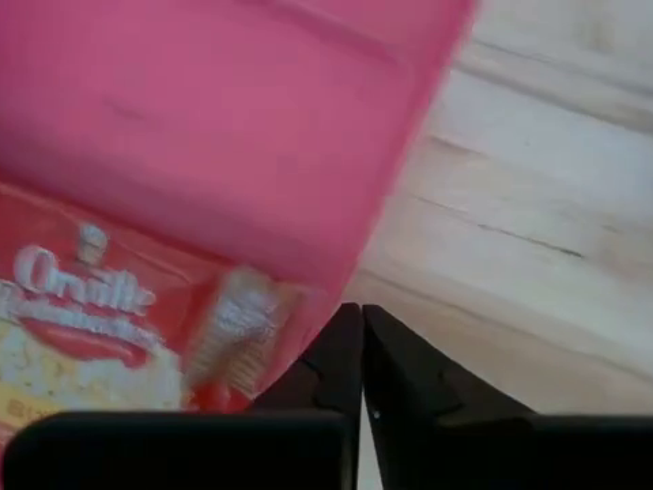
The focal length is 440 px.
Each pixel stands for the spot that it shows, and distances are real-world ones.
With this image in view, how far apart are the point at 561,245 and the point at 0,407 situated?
0.695ft

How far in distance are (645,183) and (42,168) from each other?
8.55 inches

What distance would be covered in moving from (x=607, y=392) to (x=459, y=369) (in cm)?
11.8

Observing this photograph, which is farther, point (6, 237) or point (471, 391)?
point (6, 237)

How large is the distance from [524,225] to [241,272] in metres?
0.100

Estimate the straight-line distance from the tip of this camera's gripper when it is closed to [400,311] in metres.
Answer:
0.057

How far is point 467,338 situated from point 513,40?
0.106 metres

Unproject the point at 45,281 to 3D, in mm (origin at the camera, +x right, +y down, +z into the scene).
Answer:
(-100, 13, 155)

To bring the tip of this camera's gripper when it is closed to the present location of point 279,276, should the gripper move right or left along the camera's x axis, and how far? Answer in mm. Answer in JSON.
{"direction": "left", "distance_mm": 26}

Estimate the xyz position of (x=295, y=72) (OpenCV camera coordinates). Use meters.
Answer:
(-0.011, -0.062, 0.160)

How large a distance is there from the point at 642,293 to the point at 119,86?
0.203 m

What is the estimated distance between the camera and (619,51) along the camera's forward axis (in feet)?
0.495

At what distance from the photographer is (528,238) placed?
6.15 inches

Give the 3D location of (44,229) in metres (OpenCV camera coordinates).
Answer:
(-0.100, -0.006, 0.154)

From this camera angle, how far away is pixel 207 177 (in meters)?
0.165

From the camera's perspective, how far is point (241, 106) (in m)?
0.163

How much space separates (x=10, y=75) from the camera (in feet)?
0.551

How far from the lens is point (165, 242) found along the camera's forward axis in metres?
0.151

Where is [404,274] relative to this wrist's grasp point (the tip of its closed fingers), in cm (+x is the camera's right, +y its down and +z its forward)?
(1.9, -0.9, 5.3)

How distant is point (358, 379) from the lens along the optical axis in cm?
7.0

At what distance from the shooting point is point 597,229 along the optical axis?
0.154 meters

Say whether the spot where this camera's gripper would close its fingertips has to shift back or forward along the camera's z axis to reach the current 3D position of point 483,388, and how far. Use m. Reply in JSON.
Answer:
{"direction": "back", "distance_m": 0.044}

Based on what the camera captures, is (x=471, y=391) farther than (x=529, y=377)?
No

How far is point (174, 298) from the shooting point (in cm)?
14.7
